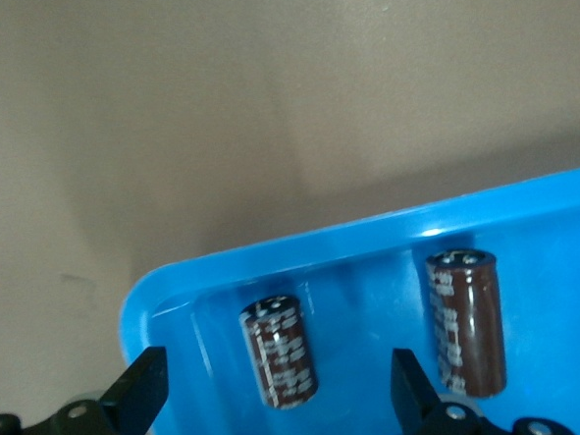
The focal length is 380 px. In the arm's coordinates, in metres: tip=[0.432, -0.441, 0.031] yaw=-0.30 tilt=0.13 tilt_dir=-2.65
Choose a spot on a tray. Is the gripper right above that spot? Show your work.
Tray: at (282, 248)
Spot straight below the gripper: (282, 358)
Gap right in the image ≈ 0.001 m
Gap up in the image ≈ 0.052 m
Image right, in the arm's axes = (cos(yaw), sin(yaw)) = (cos(-0.30), sin(-0.30)) = (0.955, -0.296)
Image up, in the arm's axes = (-sin(yaw), cos(yaw)) = (0.296, 0.955)
Move = gap right × image right + gap up × image up = 0.001 × (0.955, -0.296) + 0.052 × (0.296, 0.955) = (0.016, 0.049) m
Goal = tip + move = (0.432, -0.441) + (0.016, 0.049) = (0.448, -0.392) m
Length of the move = √(0.016² + 0.049²) = 0.052 m
Lined up (within 0.02 m)? 0.052 ≥ 0.02, so no
